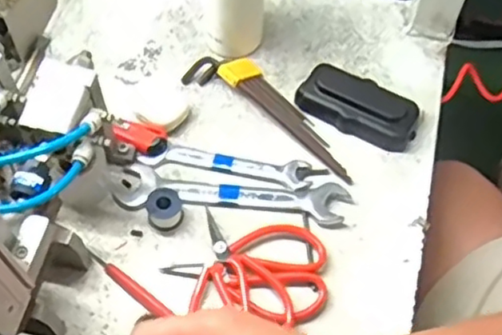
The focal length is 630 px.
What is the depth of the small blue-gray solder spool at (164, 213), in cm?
53.1
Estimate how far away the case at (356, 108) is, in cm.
57.0
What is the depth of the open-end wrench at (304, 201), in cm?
54.3
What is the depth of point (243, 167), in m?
0.56
